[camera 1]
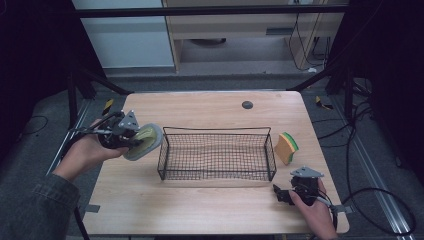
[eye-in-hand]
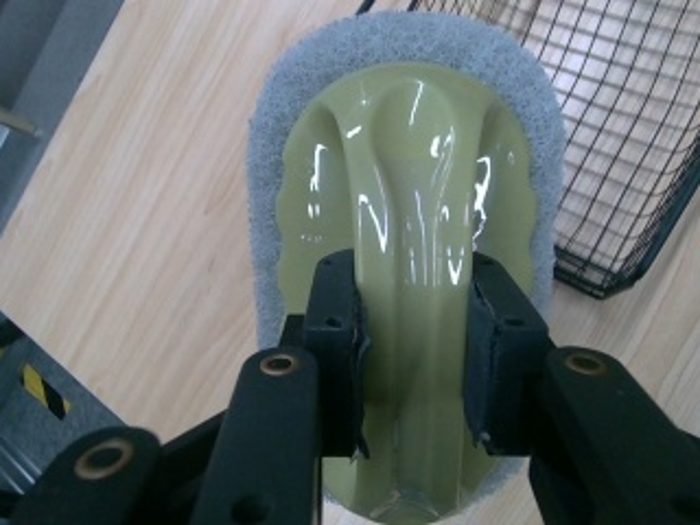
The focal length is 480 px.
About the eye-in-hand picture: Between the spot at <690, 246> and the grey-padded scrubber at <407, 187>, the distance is 22.6cm.
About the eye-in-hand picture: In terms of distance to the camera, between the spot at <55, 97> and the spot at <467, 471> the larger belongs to the spot at <55, 97>.
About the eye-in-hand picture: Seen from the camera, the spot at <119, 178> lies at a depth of 37.8cm.
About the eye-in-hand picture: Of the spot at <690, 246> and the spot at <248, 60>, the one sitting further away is the spot at <248, 60>.
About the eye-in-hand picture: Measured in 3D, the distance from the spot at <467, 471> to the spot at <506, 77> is 8.8cm.
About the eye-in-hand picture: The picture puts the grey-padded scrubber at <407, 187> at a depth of 8.7cm.
